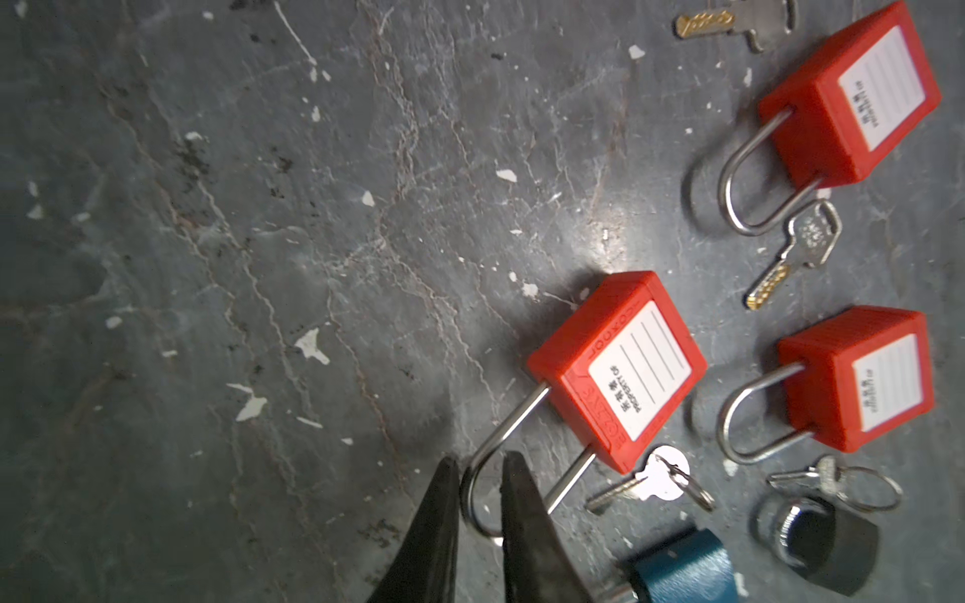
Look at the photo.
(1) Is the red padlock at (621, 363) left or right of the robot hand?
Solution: Right, that's it.
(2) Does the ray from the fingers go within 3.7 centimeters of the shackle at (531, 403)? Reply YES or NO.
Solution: YES
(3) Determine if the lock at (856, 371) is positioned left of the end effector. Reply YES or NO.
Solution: NO
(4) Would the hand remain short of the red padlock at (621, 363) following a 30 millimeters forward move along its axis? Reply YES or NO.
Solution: NO
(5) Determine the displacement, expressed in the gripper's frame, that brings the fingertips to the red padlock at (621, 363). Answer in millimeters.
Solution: Go 42 millimeters to the right, 24 millimeters up and 18 millimeters forward.
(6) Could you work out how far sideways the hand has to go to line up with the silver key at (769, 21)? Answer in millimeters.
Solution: Probably 110 millimeters to the right.
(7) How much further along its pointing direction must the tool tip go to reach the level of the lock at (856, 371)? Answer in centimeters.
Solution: Something like 3.3 centimeters.
